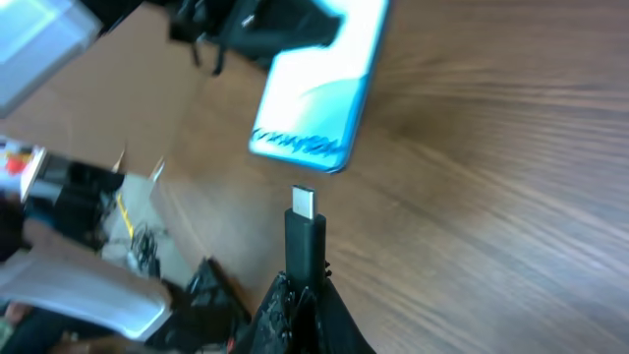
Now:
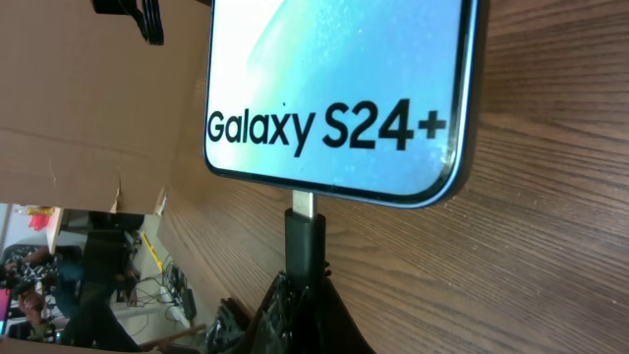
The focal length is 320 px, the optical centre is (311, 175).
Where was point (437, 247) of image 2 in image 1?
[376, 237]
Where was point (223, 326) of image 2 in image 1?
[201, 280]
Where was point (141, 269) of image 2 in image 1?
[110, 232]
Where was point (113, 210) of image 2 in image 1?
[114, 168]
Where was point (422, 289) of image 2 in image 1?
[360, 265]
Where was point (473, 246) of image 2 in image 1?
[399, 239]
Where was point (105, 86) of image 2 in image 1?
[130, 58]
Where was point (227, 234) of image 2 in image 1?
[216, 206]
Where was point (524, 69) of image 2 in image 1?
[456, 124]
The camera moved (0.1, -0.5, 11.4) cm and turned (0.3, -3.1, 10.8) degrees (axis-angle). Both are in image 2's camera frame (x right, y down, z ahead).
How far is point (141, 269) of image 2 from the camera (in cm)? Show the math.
In image 1: (110, 232)
Lens distortion: small
Corrected for the turn = (110, 232) rotated by (-0.3, 3.1, -10.8) degrees = (147, 266)
Shift in x = 147 - 141 = 6 px, too small to triangulate
Depth ≈ 303.6 cm
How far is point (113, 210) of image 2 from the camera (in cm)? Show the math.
In image 1: (114, 168)
Lens distortion: small
Corrected for the turn = (114, 168) rotated by (-0.3, 3.1, -10.8) degrees = (139, 204)
Shift in x = 139 - 113 = 26 px
Pixels from centre = 139 - 311 = -172 px
Depth = (focal length * move right - pixels from centre * move ahead) / shift = (320 * 0.1 - (-172) * 11.4) / 26 = (32 - (-1960.8)) / 26 = 1992.8 / 26 = 76.6 cm
